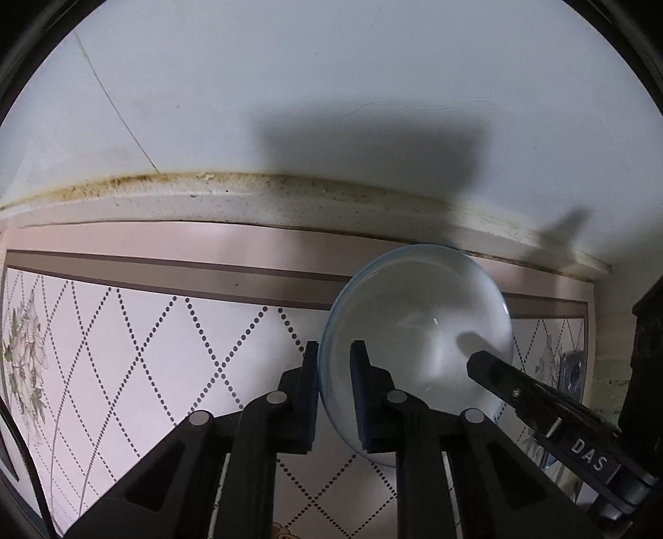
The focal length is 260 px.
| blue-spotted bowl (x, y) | not found |
| pixel 388,394 z distance from camera (inches) | 3.1 |
| pixel 417,323 depth (inches) | 6.3 |
| range to the stained white ledge at 249,199 (inches) | 5.5 |
| pale blue-rimmed bowl in frame | yes |
